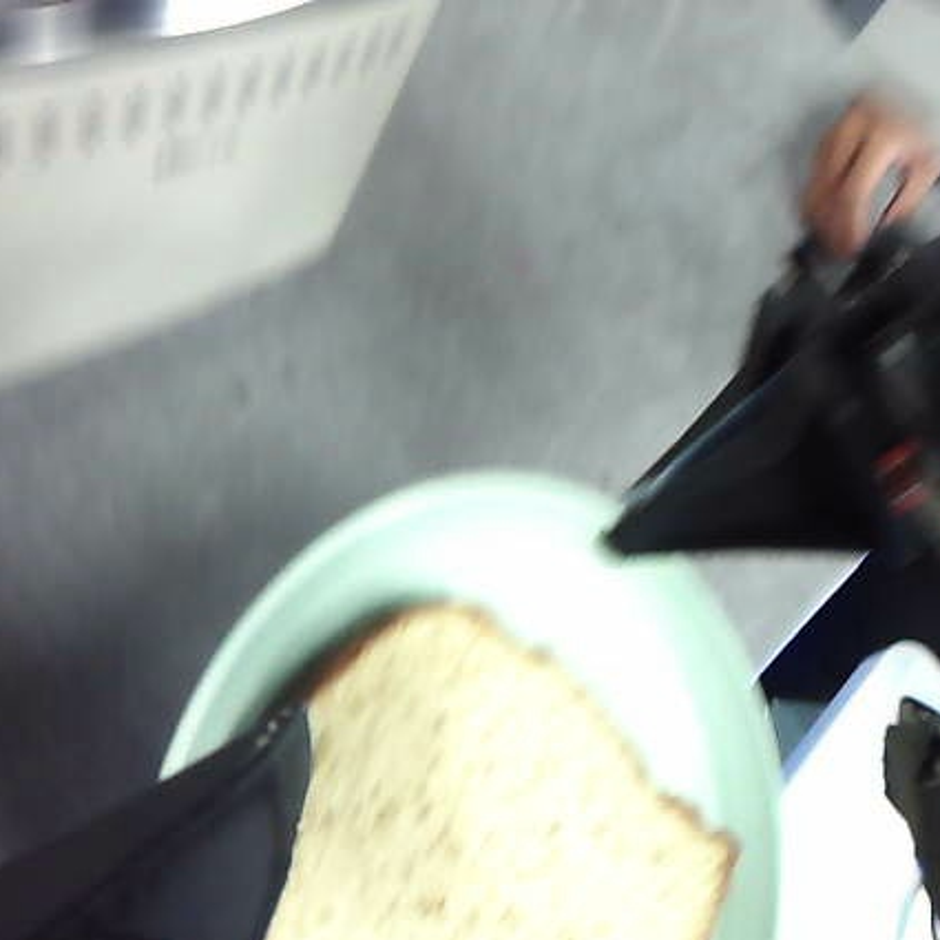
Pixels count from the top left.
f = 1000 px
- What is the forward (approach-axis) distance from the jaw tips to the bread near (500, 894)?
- 0.024 m more.
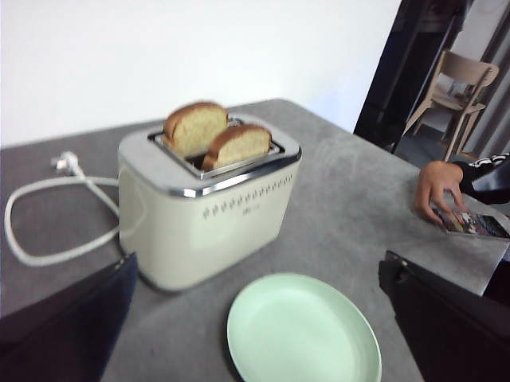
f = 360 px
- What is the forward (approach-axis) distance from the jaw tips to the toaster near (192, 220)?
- 0.272 m more.
